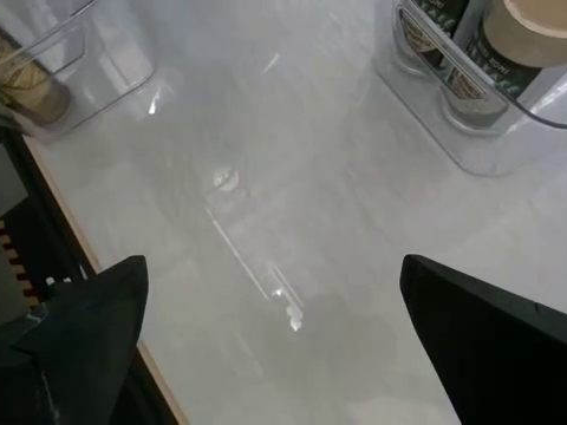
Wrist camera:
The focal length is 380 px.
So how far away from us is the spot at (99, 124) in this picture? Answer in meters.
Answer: Approximately 0.352 meters
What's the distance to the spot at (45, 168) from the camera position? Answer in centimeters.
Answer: Approximately 34.7 centimeters
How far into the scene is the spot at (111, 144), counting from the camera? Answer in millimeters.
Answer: Approximately 345 millimeters
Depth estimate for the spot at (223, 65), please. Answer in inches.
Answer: Approximately 13.9 inches
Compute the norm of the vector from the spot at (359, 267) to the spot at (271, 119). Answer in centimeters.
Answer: Approximately 14.4 centimeters
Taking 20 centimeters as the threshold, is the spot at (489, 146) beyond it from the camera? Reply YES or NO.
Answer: YES
